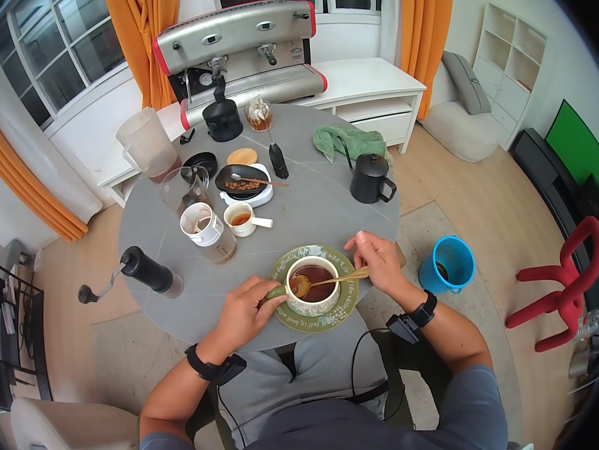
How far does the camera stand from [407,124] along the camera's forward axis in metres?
1.236

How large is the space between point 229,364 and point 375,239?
329 millimetres

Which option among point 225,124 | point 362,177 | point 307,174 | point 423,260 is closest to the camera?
point 362,177

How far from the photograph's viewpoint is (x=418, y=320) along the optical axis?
0.343 meters

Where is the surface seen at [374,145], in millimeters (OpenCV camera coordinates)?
(208, -214, 581)

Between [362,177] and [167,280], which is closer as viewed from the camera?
[167,280]

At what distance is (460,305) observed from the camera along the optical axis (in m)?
0.910

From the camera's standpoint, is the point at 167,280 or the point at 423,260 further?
the point at 423,260

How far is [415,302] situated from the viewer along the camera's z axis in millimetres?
344

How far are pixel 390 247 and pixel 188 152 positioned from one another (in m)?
0.670

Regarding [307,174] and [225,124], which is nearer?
[307,174]

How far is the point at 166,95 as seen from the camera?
95.2 centimetres

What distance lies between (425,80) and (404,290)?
1.644 metres

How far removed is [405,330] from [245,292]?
0.291m

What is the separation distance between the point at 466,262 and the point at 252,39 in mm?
1254

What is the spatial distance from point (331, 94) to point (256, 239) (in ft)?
2.640

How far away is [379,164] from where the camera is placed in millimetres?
469

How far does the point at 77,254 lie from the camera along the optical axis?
1.099 meters

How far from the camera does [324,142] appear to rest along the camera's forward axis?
584mm

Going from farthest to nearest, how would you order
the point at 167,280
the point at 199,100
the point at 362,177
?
the point at 199,100, the point at 362,177, the point at 167,280

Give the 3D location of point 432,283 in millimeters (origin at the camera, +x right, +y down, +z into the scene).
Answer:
(672, 286, 994)

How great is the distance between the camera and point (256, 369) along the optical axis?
18.80 inches

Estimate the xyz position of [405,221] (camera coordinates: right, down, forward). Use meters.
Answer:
(0.611, -0.022, 1.224)
